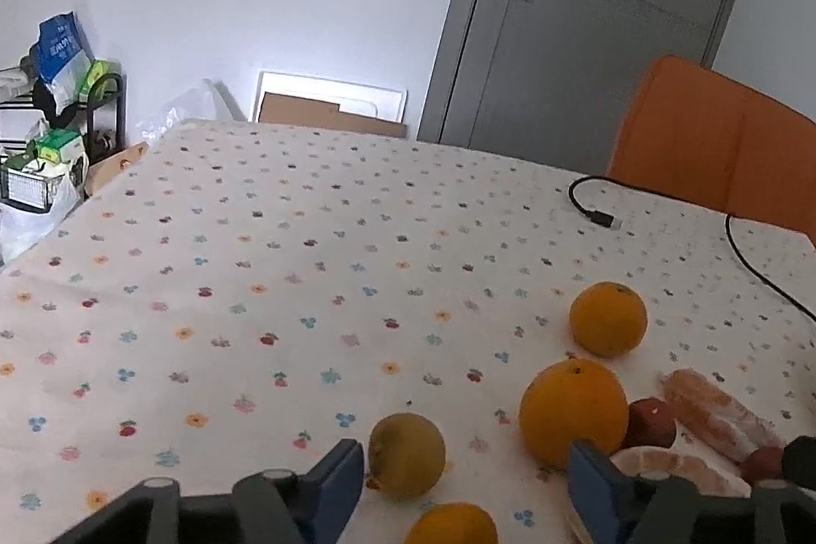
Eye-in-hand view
Which horizontal direction in the image must a gripper holding the yellowish fruit located at (451, 543) go to deliver it to the small orange located at (609, 316), right or left? -> right
When the small orange located at (609, 316) is spotted after the yellowish fruit located at (451, 543) during a straight side-to-side glance across the photo, toward which side, left or right, is the glance moving? -> right
Flicking between left and right images of a stereo camera here, which would appear to jump less: the yellowish fruit located at (451, 543) or the small orange located at (609, 316)? -> the small orange
